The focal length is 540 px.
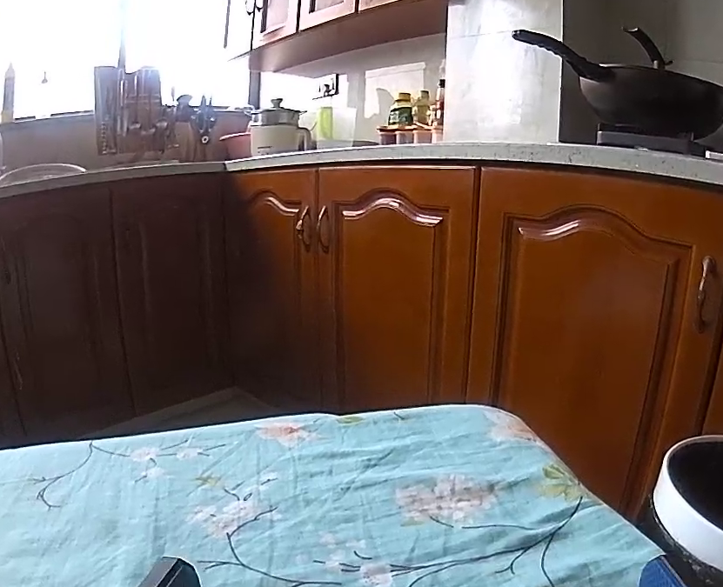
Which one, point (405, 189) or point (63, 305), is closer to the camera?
point (405, 189)

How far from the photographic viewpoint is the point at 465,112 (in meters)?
1.318

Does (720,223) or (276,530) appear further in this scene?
(720,223)

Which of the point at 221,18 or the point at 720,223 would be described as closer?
the point at 720,223

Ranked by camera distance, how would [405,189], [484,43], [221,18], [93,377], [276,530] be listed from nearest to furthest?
1. [276,530]
2. [405,189]
3. [484,43]
4. [93,377]
5. [221,18]

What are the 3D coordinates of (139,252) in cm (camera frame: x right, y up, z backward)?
(-63.3, 13.9, -145.7)

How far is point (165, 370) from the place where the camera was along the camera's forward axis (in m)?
1.556

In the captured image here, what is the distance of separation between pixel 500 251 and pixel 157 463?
27.35 inches

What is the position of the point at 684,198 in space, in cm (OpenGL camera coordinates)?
(45.9, 16.1, -68.1)

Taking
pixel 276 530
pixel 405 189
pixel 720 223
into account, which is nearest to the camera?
pixel 276 530

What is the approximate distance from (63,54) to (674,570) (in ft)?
7.338

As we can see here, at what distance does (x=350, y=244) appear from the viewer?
4.022 ft

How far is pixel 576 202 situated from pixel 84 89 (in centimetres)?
177.1

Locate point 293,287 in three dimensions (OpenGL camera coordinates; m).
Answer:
(-0.176, 0.019, -1.403)

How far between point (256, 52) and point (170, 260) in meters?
0.989

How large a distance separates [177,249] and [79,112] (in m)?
0.703

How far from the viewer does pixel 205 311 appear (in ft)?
5.318

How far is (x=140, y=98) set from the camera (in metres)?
1.705

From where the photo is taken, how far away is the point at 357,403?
4.222 feet

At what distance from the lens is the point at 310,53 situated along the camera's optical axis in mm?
2009

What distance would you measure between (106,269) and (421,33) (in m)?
1.205

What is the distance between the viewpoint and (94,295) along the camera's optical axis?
1381 mm

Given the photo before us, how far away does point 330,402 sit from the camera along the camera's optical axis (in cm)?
136.5
